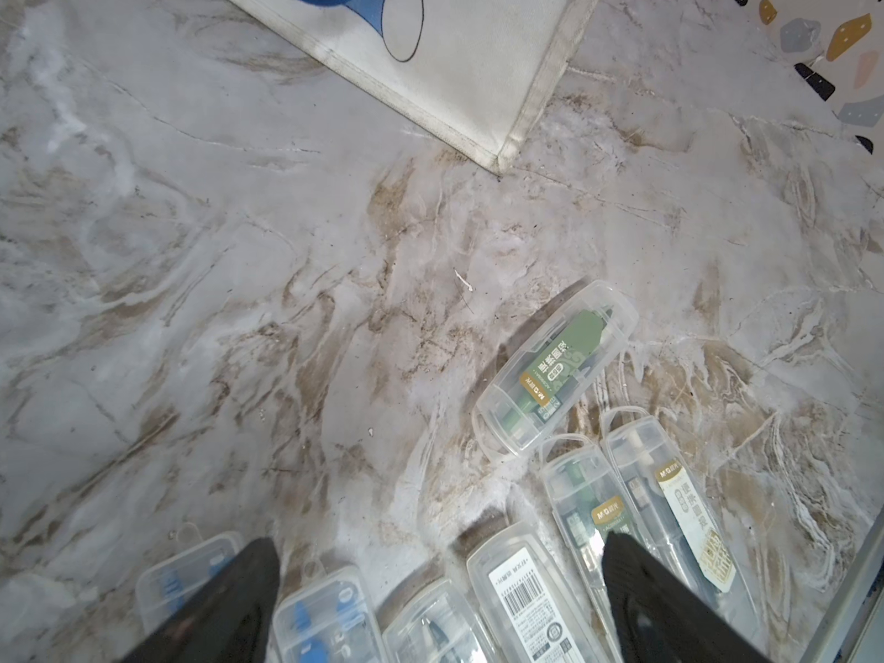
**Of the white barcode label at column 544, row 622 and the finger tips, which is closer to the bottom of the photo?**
The white barcode label at column 544, row 622.

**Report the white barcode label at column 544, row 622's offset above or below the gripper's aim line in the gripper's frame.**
11.7 centimetres down.

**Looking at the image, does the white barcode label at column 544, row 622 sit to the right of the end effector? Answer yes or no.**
Yes.

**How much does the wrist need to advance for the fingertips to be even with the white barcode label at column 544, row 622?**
4.8 centimetres.

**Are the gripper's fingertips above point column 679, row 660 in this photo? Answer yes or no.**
Yes.

